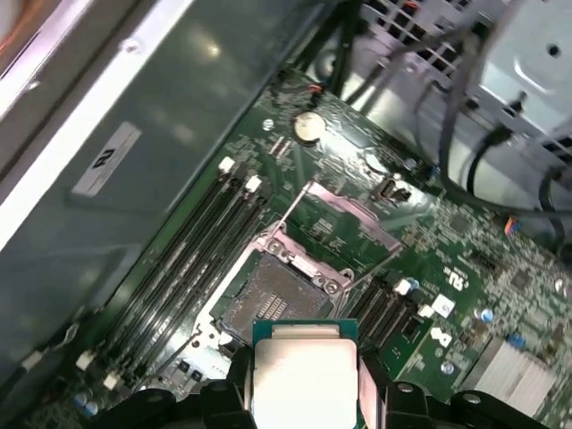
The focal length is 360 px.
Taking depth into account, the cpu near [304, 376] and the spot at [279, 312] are 8.7 cm apart.
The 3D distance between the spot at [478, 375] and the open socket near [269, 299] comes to 15.0 cm.
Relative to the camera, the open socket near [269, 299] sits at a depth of 23.4 cm.
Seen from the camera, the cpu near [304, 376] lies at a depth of 14.8 cm.
